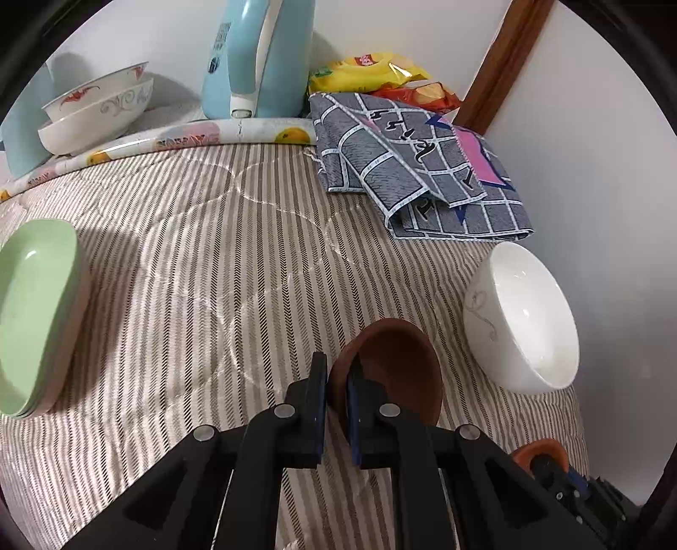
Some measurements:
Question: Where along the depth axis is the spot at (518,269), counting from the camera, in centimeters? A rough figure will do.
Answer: 18cm from the camera.

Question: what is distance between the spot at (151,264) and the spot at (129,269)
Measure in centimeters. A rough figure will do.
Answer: ~2cm

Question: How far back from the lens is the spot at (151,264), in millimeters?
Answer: Somewhere near 152mm.

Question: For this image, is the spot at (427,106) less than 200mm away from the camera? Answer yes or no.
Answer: No.

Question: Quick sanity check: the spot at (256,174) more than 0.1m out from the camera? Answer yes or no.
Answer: Yes.

